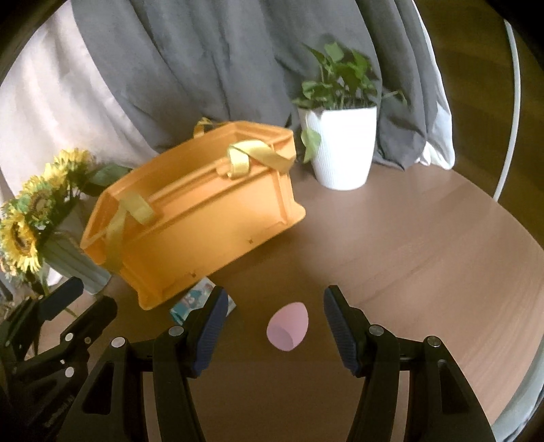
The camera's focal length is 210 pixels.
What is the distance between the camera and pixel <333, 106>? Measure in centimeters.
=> Roughly 25.9 centimeters
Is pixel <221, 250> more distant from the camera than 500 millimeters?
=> No
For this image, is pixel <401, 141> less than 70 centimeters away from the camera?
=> Yes
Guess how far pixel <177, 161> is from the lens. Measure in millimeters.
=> Roughly 323 millimeters
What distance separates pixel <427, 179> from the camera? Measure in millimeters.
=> Roughly 347 millimeters
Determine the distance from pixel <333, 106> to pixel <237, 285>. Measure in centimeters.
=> Roughly 28.8 centimeters
